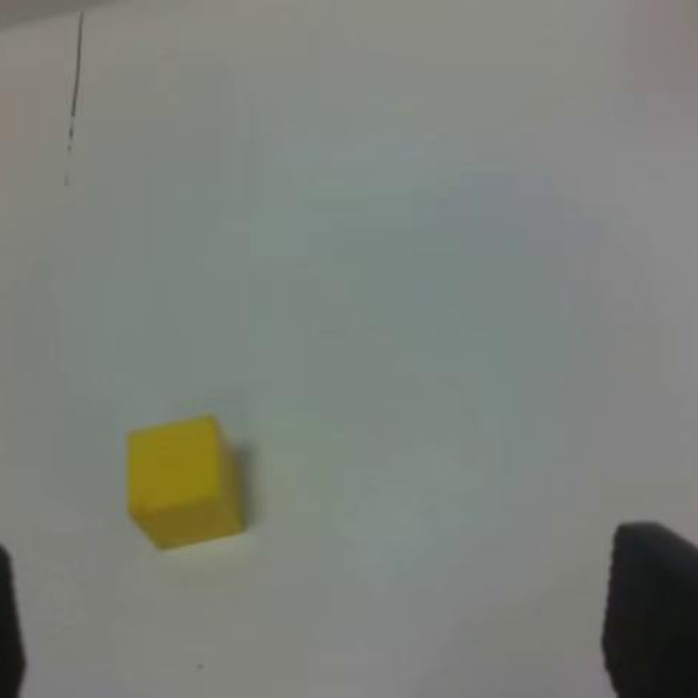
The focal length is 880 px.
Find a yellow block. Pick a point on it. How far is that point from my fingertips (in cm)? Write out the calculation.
Where the fingertips would meet: at (294, 570), depth ≈ 12.0 cm
Yellow block: at (181, 464), depth ≈ 38.4 cm
Ahead = object depth - fingertip depth = 38.4 - 12.0 = 26.4 cm
Right of the fingertips ≈ -4.4 cm
Down from the fingertips ≈ 2.0 cm
Straight-line distance = sqrt(ahead^2 + right^2 + down^2) = sqrt(26.4^2 + (-4.4)^2 + 2.0^2) = 26.8 cm
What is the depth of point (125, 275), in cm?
52.1
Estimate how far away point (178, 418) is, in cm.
45.1
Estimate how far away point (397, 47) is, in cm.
61.0
